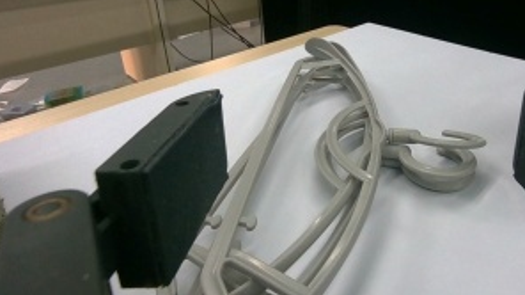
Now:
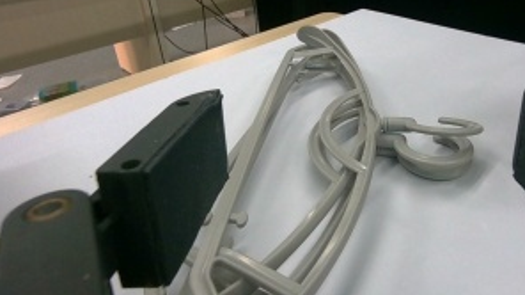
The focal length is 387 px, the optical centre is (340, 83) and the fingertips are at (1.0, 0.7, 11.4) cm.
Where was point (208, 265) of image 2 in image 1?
[218, 266]
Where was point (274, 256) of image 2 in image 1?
[281, 260]
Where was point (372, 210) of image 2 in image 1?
[376, 219]
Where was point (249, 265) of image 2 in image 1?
[258, 267]
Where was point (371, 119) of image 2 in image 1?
[377, 130]
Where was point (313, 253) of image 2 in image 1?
[319, 257]
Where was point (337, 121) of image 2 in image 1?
[343, 132]
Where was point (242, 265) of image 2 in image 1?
[251, 267]
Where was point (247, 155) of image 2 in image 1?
[256, 162]
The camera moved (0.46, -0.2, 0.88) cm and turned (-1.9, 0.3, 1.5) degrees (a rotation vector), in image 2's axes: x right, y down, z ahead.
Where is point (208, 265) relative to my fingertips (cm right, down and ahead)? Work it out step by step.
Match in image 1: (218, 266)
Lens distortion: small
Without the rotation = (218, 266) rotated by (1.9, -0.3, -1.5) degrees = (222, 254)
Shift in x = 222 − 208 = 14 px
Pixels from centre = 222 − 340 = -118 px
Depth = (focal length × move right − pixels from centre × move ahead) / shift = (387 × 0.46 − (-118) × 0.88) / 14 = (178.02 − (-103.84)) / 14 = 281.86 / 14 = 20.1 cm
Right of the camera = (x − centre x) × depth / focal length = (208 − 340) × 20.1 / 387 = -6.9 cm
Down from the camera = (y − centre y) × depth / focal length = (265 − 83) × 20.1 / 387 = 9.5 cm
From the fingertips = (right, down, depth) − fingertips = (-6.9, 9.5, 20.1) − (1.0, 0.7, 11.4) = (-7.9, 8.8, 8.7) cm
Would closing now pinch that exact spot? no
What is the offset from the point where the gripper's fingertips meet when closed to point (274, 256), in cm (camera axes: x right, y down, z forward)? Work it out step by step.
Match in image 1: (281, 260)
Lens distortion: small
Without the rotation = (281, 260) rotated by (1.9, -0.3, -1.5) degrees = (284, 246)
Shift in x = 284 − 274 = 10 px
Pixels from centre = 284 − 340 = -56 px
Depth = (focal length × move right − pixels from centre × move ahead) / shift = (387 × 0.46 − (-56) × 0.88) / 10 = (178.02 − (-49.28)) / 10 = 227.3 / 10 = 22.7 cm
Right of the camera = (x − centre x) × depth / focal length = (274 − 340) × 22.7 / 387 = -3.9 cm
Down from the camera = (y − centre y) × depth / focal length = (256 − 83) × 22.7 / 387 = 10.1 cm
From the fingertips = (right, down, depth) − fingertips = (-3.9, 10.1, 22.7) − (1.0, 0.7, 11.4) = (-4.9, 9.4, 11.3) cm
Would closing now pinch that exact spot? no
